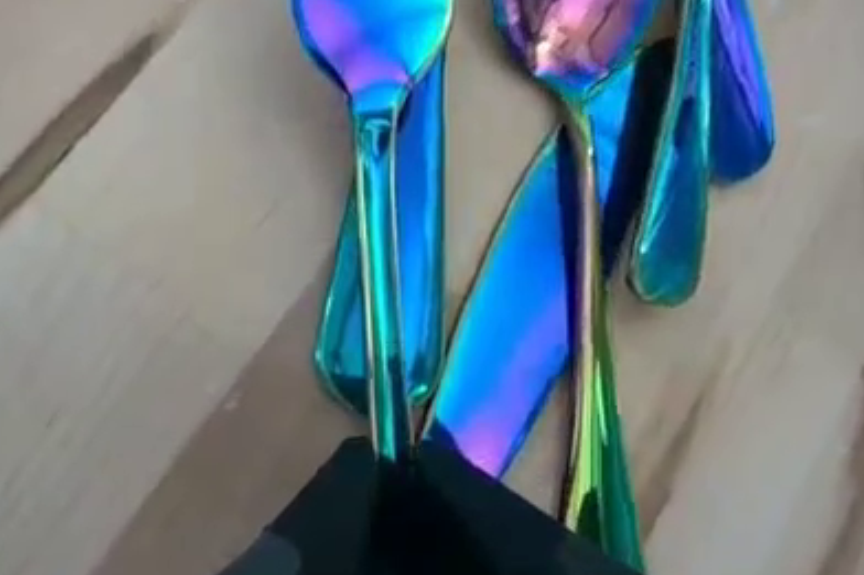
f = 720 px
**Question:** Which direction on screen, down or up, brings the spoon at pixel [578, 45] to the blue knife at pixel [505, 333]?
**Answer:** down

**Question:** quick one: does the fork at pixel [371, 89] move right or left to get to the spoon at pixel [578, 45]?
**Answer:** right

**Question:** On the screen, to get to the fork at pixel [371, 89], which vertical direction does the blue knife at pixel [505, 333] need to take?
**Answer:** up

**Question:** Relative to the fork at pixel [371, 89], is the blue knife at pixel [505, 333] on the left or the right in the image?
**Answer:** right

**Question:** Moving forward 7 centimeters, would the gripper's fingertips stop short of the spoon at pixel [578, 45]?
**Answer:** no

**Question:** Does pushing the gripper 2 centimeters ahead make its fingertips overshoot the blue knife at pixel [505, 333]?
**Answer:** yes

